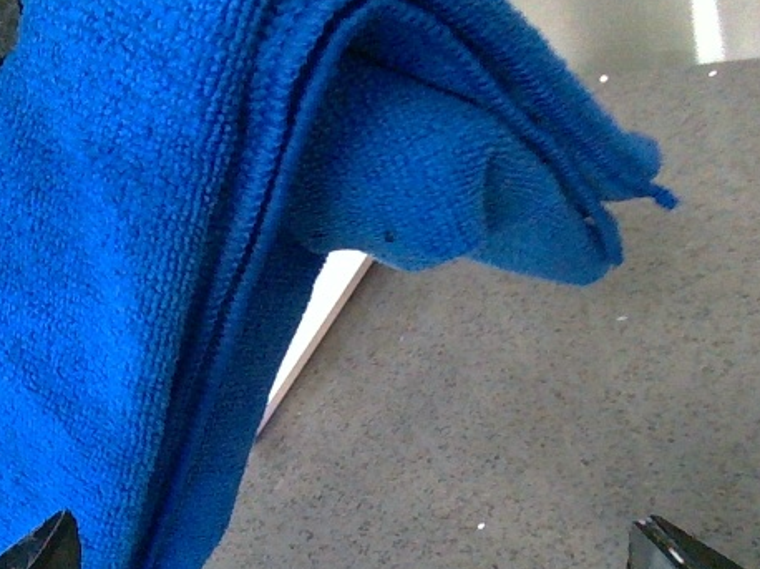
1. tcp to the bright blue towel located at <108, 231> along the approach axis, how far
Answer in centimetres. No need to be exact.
5
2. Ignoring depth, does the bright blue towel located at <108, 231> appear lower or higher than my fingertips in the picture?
higher
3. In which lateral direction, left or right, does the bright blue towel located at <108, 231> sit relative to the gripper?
left
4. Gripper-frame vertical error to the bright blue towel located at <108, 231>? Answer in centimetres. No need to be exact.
up: 3
